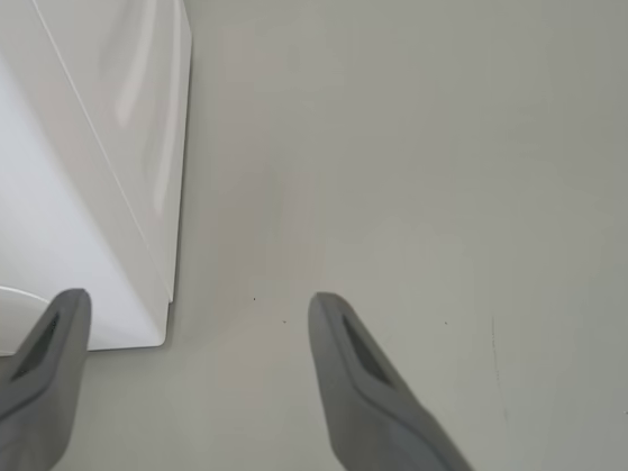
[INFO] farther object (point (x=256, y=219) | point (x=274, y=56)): Point (x=274, y=56)
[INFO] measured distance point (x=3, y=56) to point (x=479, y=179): 40.0 centimeters
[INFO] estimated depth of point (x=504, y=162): 51.9 centimeters
